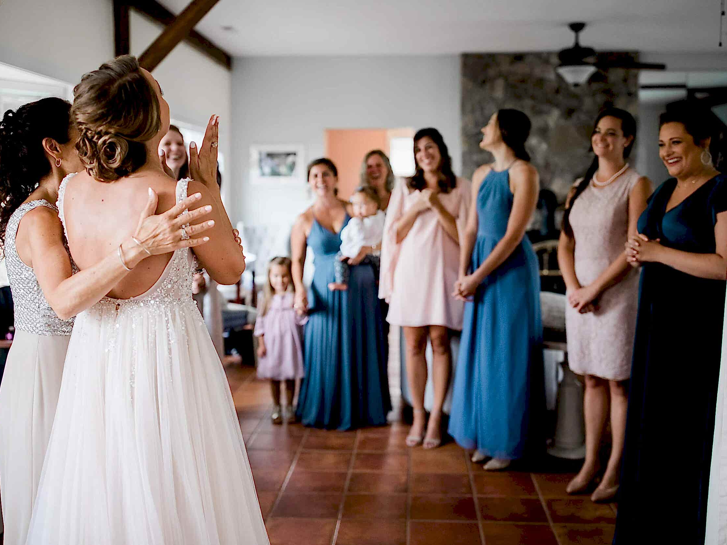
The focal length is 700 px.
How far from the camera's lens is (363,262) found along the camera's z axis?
13.4 ft

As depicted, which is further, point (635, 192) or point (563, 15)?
point (563, 15)

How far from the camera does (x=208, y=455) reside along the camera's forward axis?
5.47ft

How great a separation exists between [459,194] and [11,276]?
89.3 inches

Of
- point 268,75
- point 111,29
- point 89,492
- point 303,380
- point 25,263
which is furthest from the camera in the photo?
point 268,75

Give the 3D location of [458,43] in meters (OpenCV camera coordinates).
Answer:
(1.04, -2.53, 7.76)

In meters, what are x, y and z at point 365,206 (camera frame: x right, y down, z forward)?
(0.01, -0.37, 3.94)

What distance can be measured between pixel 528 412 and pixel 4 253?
92.2 inches

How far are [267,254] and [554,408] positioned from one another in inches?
200

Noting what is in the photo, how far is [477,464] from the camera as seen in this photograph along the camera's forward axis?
11.3ft

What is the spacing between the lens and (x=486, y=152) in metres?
8.16

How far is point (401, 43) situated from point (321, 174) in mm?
4129

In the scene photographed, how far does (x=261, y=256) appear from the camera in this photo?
817 centimetres

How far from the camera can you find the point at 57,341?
206 cm

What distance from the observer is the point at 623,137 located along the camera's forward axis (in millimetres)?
2910

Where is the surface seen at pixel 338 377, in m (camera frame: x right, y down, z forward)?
(-0.14, 0.61, 4.06)

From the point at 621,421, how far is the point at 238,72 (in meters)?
6.76

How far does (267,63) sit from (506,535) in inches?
272

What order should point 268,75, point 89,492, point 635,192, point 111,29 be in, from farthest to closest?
point 268,75
point 111,29
point 635,192
point 89,492

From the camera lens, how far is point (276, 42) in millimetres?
7590

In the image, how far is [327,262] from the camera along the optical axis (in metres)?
4.05

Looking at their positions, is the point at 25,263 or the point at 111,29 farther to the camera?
the point at 111,29

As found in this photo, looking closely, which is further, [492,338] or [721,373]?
[492,338]
